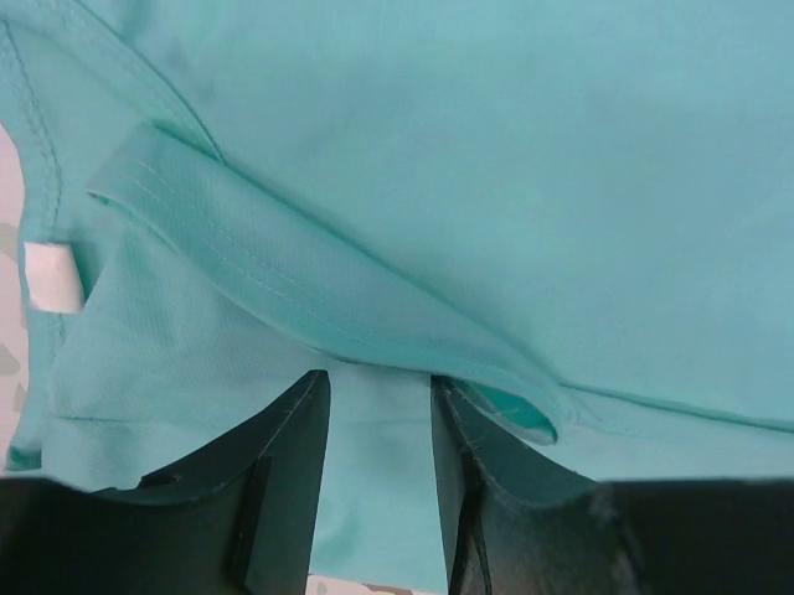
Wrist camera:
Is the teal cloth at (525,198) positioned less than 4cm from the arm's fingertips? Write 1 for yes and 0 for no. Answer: 0
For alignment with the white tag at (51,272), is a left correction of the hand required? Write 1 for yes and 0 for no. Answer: 1
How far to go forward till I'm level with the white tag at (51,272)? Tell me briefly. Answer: Around 4cm to go.
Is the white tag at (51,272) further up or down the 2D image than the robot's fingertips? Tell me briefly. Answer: In the 2D image, the white tag at (51,272) appears further up.
